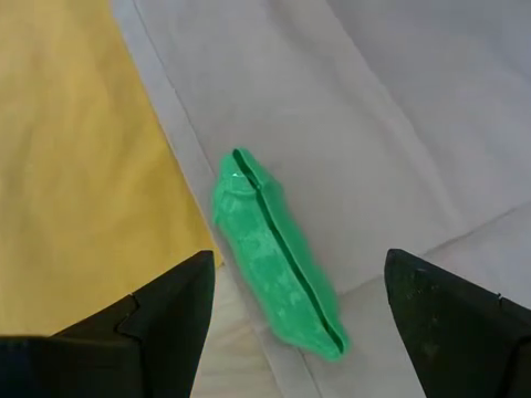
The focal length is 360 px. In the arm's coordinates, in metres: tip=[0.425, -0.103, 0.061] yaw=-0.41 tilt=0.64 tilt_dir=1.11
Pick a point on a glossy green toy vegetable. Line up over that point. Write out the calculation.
Glossy green toy vegetable: at (290, 285)
Going straight down, the gripper lands at: (280, 275)
Gap right in the picture ≈ 0.004 m
Gap up in the picture ≈ -0.005 m
Picture right, in the arm's axes = (cos(yaw), sin(yaw)) = (cos(-0.41), sin(-0.41)) = (0.917, -0.399)
Picture up, in the arm's axes = (-sin(yaw), cos(yaw)) = (0.399, 0.917)
Move = gap right × picture right + gap up × picture up = 0.004 × (0.917, -0.399) + (-0.005) × (0.399, 0.917) = (0.002, -0.006) m
New position = tip + move = (0.425, -0.103) + (0.002, -0.006) = (0.427, -0.109) m
Distance to move = √(0.002² + (-0.006)²) = 0.006 m
Lined up already (within 0.02 m)? 0.006 < 0.02, so yes
